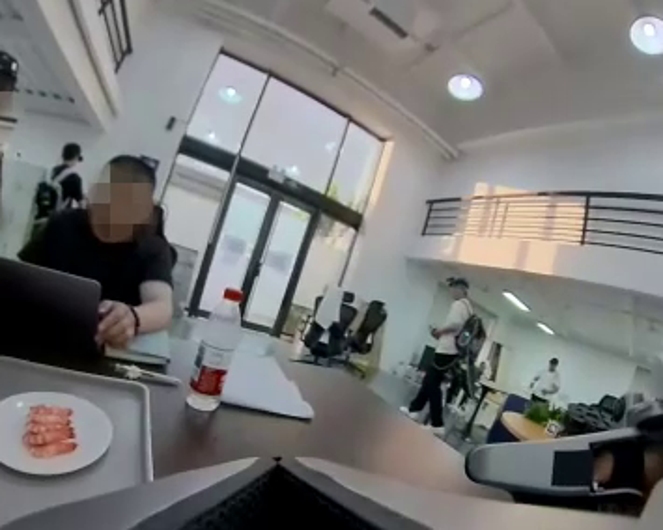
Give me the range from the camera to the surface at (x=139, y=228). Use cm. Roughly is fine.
76 cm or so.
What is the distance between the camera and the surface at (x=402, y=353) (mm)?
The camera is 5588 mm from the surface at (x=402, y=353).
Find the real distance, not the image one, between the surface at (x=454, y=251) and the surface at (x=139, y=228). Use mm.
About 4915 mm.
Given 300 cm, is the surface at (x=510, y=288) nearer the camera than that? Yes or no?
no
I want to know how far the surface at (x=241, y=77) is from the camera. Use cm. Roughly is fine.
Around 411 cm.
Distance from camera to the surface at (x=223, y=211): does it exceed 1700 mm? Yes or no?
yes
